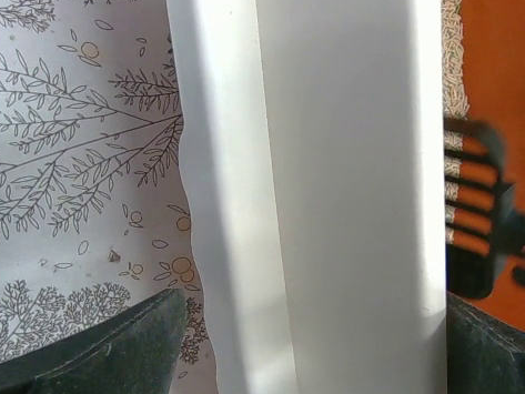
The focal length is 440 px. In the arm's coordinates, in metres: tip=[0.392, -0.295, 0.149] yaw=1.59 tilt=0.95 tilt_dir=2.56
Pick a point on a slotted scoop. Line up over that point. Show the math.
Slotted scoop: at (487, 230)
Going straight down, the gripper lands at: (308, 300)
Offset right in the picture ≈ 0.106 m
Offset up in the picture ≈ 0.018 m
Picture right, in the arm's axes = (cos(yaw), sin(yaw)) = (cos(1.59), sin(1.59)) = (-0.019, 1.000)
Picture up, in the arm's axes = (-sin(yaw), cos(yaw)) = (-1.000, -0.019)
Move = offset right × picture right + offset up × picture up = 0.106 × (-0.019, 1.000) + 0.018 × (-1.000, -0.019) = (-0.020, 0.106) m
Target = tip + move = (0.392, -0.295) + (-0.020, 0.106) = (0.372, -0.189) m
Length of the move = √((-0.020)² + 0.106²) = 0.108 m
Lined up already (within 0.02 m)? 0.108 ≥ 0.02, so no
